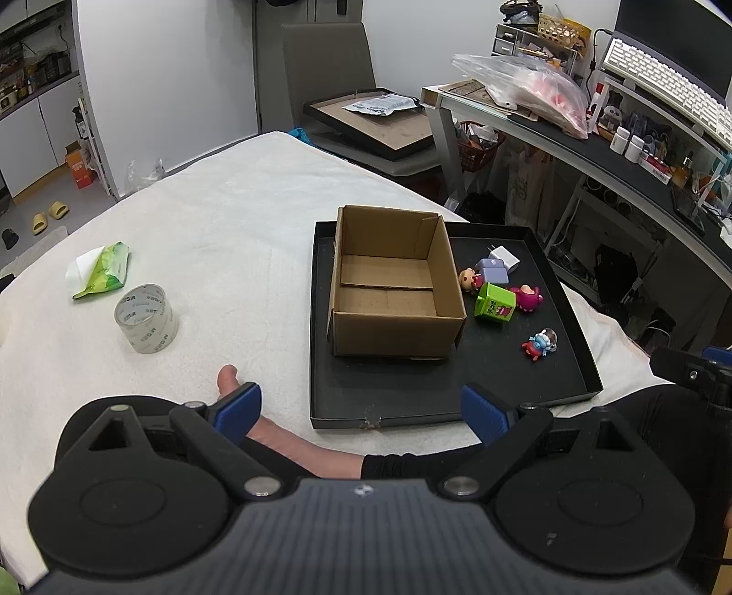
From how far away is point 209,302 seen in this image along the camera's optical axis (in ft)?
1.569

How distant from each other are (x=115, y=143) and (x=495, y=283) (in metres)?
1.700

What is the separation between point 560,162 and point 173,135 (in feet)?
5.567

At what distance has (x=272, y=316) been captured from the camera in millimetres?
469

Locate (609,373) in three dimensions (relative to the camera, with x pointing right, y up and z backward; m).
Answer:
(0.399, -0.111, -0.435)

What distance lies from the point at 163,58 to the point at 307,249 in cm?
145.1

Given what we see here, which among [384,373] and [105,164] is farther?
[105,164]

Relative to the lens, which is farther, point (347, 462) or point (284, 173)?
point (284, 173)

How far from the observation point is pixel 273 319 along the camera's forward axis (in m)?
0.466

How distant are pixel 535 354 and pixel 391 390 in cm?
22.1

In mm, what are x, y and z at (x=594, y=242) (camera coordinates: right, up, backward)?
(719, 193, -861)

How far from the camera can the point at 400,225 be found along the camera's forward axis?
1.653ft

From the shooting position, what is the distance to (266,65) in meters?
1.408

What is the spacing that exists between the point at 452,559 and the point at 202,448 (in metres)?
0.059

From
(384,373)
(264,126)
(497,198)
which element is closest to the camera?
(384,373)

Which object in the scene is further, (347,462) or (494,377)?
(494,377)

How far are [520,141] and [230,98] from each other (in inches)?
59.01

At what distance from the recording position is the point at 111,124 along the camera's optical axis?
109.2 cm

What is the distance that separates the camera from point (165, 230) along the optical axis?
0.587m

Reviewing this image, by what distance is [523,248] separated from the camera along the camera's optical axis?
60.1 cm

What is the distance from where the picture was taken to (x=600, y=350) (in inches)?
17.98

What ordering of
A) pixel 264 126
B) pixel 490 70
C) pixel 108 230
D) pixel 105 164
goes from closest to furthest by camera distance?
1. pixel 490 70
2. pixel 108 230
3. pixel 105 164
4. pixel 264 126

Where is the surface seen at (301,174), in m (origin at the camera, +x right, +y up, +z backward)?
(-0.139, 0.298, -0.728)
